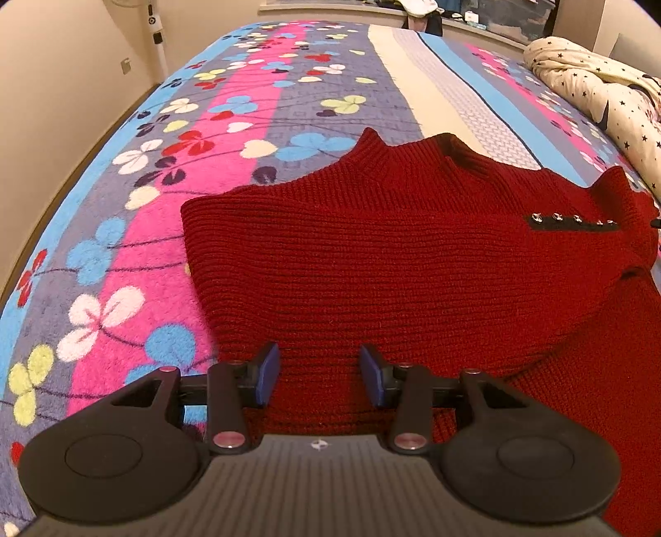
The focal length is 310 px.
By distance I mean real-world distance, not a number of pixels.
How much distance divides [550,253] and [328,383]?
22.2 cm

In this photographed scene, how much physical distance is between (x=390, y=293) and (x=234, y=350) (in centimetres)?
10.0

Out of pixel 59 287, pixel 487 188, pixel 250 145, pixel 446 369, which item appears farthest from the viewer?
pixel 250 145

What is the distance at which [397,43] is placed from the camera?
720 millimetres

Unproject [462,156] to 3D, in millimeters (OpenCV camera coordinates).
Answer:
(150, -127, 285)

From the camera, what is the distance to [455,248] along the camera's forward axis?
8.33 inches

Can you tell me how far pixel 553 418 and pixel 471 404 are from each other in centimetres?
2.5

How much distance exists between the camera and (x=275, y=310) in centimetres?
17.7

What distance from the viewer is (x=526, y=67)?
86.8 cm

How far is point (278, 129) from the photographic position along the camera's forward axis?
0.34 meters

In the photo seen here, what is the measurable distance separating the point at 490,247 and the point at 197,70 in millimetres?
649

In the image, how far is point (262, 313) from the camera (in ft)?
0.57

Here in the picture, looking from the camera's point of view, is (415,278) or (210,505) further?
(415,278)

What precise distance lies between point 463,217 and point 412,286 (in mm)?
91

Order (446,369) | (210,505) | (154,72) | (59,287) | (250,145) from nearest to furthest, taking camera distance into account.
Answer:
(210,505), (446,369), (59,287), (250,145), (154,72)

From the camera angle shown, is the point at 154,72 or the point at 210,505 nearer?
the point at 210,505

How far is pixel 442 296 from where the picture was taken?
0.618ft

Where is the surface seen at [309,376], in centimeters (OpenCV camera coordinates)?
(-0.7, 5.2, 15.4)

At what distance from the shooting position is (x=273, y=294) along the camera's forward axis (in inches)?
7.19

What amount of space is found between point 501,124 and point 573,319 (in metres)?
0.39

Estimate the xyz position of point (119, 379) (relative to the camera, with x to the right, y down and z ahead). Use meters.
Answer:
(-0.131, 0.067, 0.160)

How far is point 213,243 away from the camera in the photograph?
0.19 meters

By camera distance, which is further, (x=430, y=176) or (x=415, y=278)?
(x=430, y=176)
